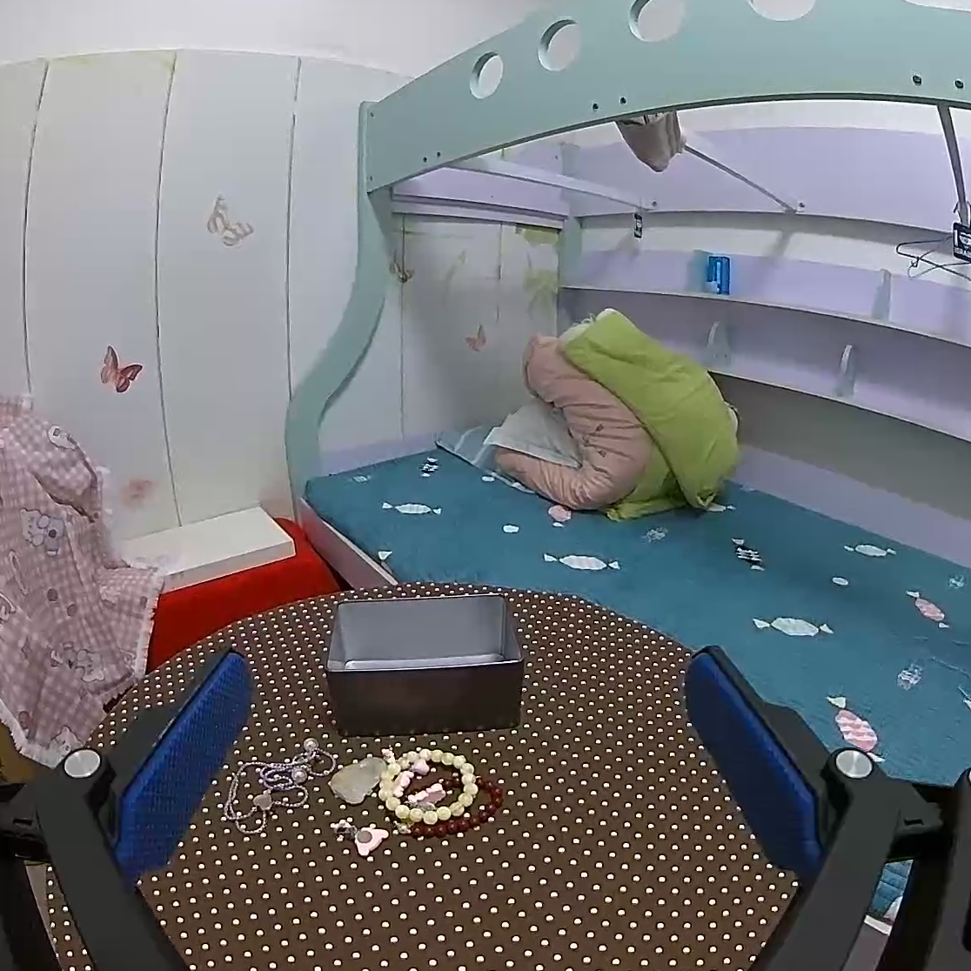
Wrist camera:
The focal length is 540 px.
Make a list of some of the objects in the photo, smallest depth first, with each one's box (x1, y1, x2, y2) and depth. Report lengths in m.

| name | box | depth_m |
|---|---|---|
| dark red bead bracelet | [410, 777, 505, 837] | 0.332 |
| silver chain necklace | [221, 738, 338, 835] | 0.332 |
| dark gray box | [326, 595, 524, 735] | 0.463 |
| green blanket | [562, 311, 738, 518] | 1.378 |
| pink pillow | [496, 336, 652, 510] | 1.392 |

